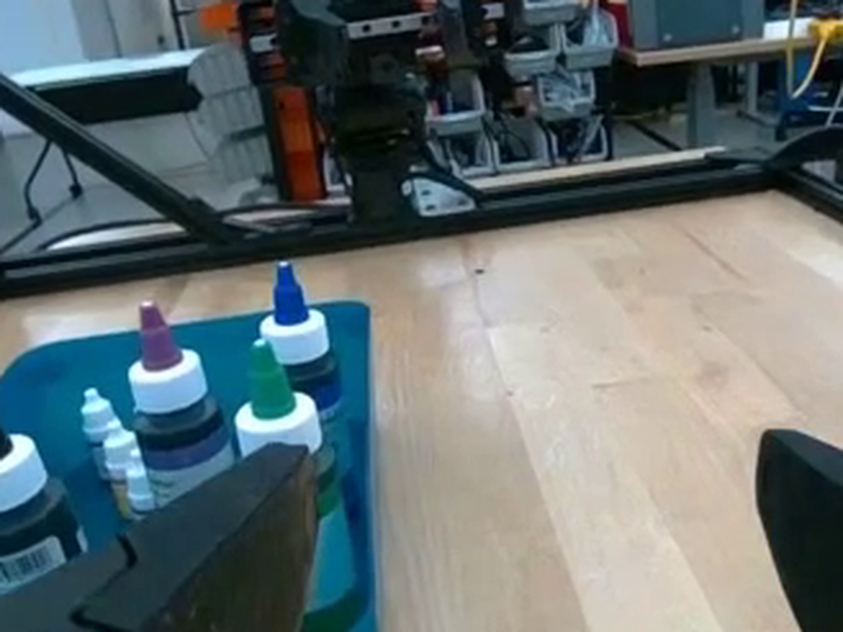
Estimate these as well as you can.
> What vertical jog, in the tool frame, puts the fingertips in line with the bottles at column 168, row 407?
3.4 in down
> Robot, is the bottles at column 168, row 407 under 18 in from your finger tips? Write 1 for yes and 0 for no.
1
